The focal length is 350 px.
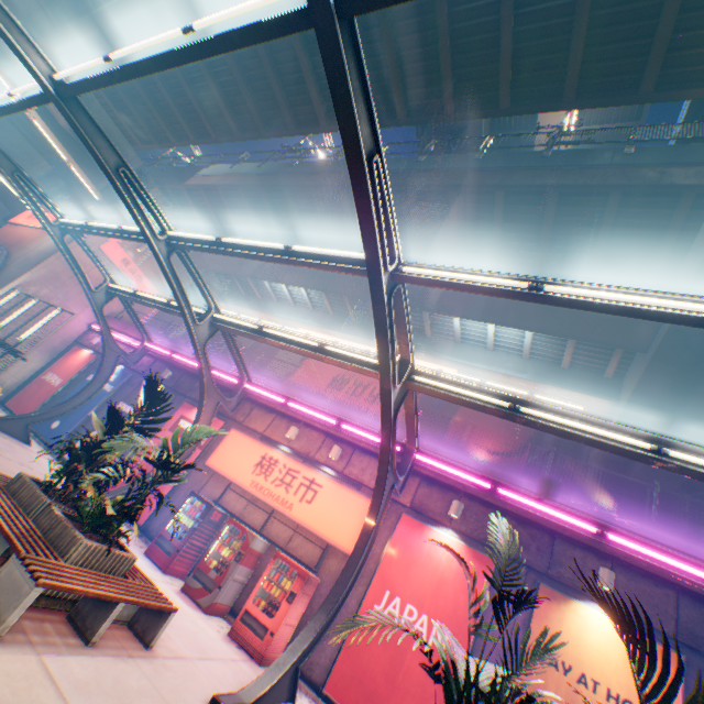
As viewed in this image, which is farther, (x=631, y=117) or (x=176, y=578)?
(x=631, y=117)

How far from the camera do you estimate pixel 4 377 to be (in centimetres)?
1897

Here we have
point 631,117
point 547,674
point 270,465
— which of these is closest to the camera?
point 547,674

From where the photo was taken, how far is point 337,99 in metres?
4.39

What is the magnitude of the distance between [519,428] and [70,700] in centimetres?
3433

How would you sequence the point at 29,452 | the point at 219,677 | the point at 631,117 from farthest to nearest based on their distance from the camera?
the point at 631,117, the point at 29,452, the point at 219,677

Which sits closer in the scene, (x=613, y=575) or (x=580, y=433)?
(x=580, y=433)

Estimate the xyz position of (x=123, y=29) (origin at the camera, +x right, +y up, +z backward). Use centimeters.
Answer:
(-904, 1279, -1395)

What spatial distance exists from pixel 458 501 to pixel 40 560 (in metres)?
8.72

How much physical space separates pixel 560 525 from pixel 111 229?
1580cm

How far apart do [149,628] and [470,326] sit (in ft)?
56.6

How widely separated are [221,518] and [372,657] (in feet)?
18.9

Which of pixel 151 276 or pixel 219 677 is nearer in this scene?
pixel 219 677

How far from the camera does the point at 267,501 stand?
11.2 metres

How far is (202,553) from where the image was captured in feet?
35.9

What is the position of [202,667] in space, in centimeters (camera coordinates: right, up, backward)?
(-262, -553, -618)

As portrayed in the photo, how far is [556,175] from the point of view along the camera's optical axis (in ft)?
39.8

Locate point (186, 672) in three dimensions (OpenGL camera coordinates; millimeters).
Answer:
(-2662, -5156, -5660)

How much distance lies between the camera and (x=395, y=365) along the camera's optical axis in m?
7.43

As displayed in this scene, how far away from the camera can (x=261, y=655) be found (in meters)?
8.02

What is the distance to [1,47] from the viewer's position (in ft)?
56.8

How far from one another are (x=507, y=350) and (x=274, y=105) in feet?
52.6

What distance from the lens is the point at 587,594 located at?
317 inches
